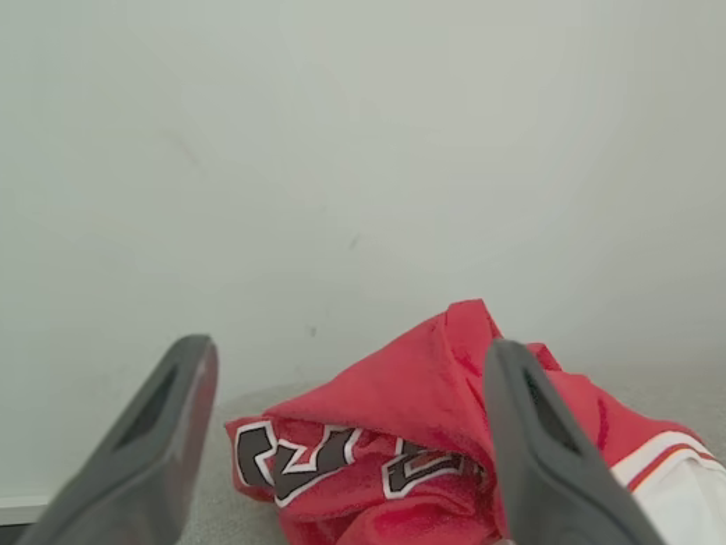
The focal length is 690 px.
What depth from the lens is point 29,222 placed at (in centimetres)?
55.5

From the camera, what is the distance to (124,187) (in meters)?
0.565

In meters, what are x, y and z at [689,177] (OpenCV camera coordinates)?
(0.328, -0.096, 0.700)

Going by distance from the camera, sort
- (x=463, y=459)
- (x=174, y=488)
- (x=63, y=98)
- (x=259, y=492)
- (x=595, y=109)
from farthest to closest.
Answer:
(x=595, y=109) → (x=63, y=98) → (x=259, y=492) → (x=463, y=459) → (x=174, y=488)

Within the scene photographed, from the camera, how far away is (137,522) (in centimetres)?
7.6

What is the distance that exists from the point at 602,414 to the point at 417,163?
38.0cm

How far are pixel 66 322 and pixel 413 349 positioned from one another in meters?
0.448

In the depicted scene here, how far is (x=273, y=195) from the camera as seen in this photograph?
23.65 inches

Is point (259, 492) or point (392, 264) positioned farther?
point (392, 264)

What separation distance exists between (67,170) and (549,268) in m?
0.463

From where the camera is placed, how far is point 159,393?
92 millimetres

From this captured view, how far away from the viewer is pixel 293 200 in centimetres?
60.6

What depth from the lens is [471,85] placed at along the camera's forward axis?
0.609 meters

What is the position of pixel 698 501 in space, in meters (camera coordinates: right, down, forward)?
(0.128, 0.088, 0.255)

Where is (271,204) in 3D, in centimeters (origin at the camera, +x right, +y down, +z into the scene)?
(-8.6, -6.0, 60.3)

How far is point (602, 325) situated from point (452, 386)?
0.567 meters

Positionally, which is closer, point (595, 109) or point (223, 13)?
point (223, 13)

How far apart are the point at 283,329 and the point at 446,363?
0.435m

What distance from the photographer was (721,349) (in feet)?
2.629

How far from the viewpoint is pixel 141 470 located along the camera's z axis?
7.8cm

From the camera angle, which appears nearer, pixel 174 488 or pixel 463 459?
pixel 174 488

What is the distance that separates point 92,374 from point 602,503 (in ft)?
2.026

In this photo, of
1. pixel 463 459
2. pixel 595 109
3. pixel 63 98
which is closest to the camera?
pixel 463 459
